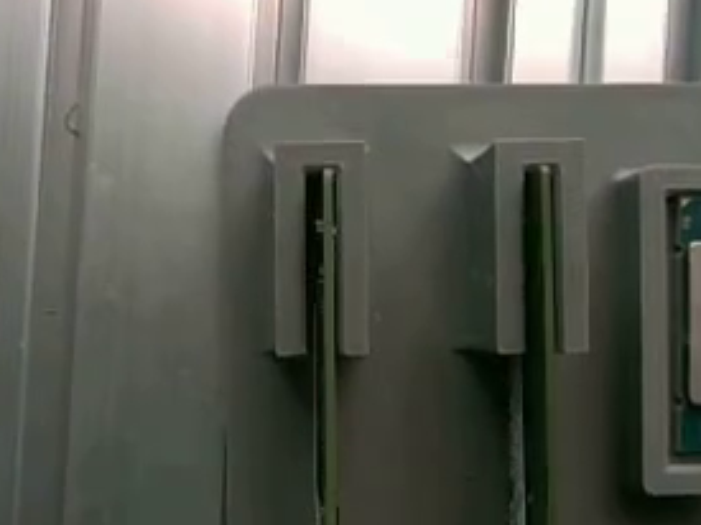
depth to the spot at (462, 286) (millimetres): 185
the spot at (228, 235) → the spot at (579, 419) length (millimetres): 73
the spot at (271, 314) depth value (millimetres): 169
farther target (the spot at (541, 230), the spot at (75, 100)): spot at (75, 100)
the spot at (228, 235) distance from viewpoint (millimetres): 186
